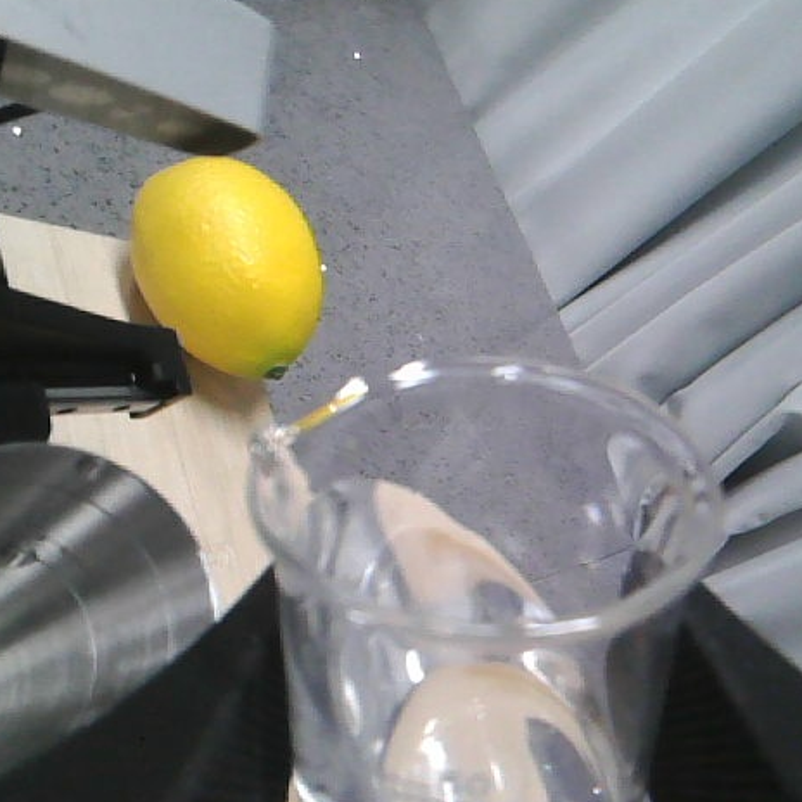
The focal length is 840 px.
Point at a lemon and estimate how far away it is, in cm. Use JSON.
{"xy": [225, 256], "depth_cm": 29.2}
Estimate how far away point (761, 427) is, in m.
0.55
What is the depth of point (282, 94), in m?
0.52
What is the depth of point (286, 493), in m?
0.10
